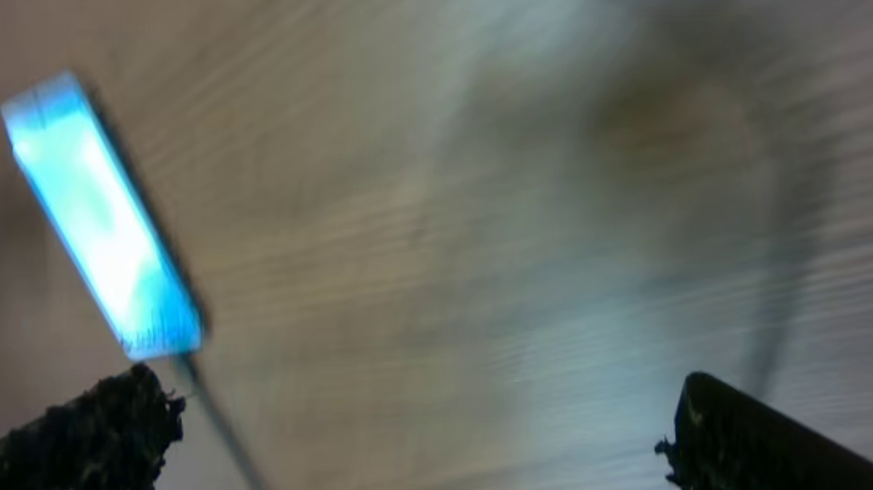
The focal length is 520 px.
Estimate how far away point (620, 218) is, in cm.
21.7
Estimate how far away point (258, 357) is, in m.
0.315
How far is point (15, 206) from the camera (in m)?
0.333
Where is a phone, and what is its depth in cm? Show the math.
Position in the image: (62, 148)
Edges: (29, 89), (177, 354)
Apparent size = √((177 − 29)² + (354 − 89)²) = 304 px
Real size ≈ 18.2 cm
Depth = focal length × real size / apparent size = 520 × 18.2 / 304 = 31.1 cm
